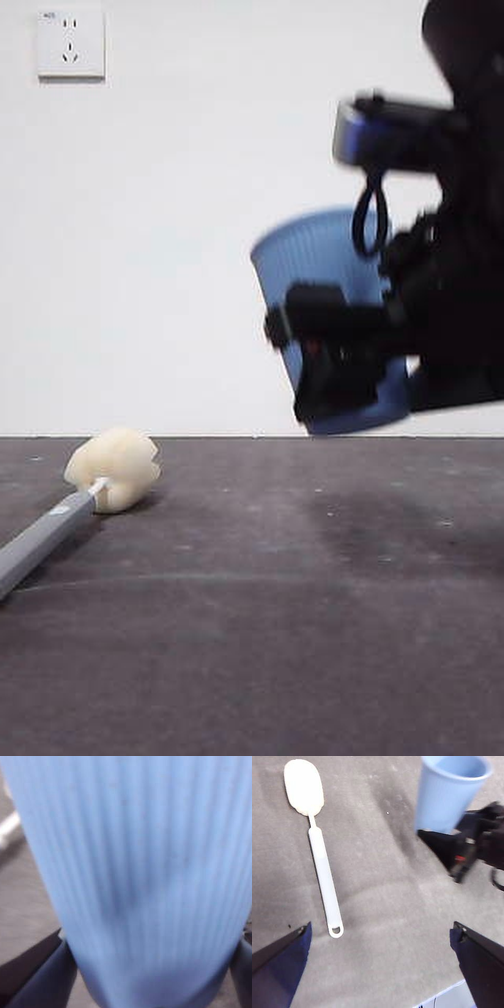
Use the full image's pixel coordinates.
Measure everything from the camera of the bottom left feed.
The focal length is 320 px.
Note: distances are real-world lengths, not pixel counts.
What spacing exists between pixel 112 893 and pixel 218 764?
3.4 cm

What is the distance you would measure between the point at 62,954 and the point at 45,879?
0.115ft

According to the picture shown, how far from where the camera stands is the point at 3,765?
6.4cm

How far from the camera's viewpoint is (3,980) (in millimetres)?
88

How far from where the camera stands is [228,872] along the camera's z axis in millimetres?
68

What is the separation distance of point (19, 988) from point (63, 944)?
2.7 cm

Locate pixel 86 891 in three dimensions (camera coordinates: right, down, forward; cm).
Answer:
(-0.9, 0.2, 7.3)

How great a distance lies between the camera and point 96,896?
2.88 inches

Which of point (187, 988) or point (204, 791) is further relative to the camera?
point (187, 988)

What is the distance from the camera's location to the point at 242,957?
0.359 feet

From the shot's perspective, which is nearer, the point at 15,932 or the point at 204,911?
the point at 204,911

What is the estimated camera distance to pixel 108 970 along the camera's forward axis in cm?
9.4

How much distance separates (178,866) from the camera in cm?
6.4

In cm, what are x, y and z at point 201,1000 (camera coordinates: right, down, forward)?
(2.5, 4.0, 10.8)

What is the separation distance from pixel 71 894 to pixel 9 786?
2.7 cm

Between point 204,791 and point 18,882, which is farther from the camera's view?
point 18,882

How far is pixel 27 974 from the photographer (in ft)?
0.296

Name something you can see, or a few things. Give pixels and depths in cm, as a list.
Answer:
- cup (149, 839): 6.0 cm
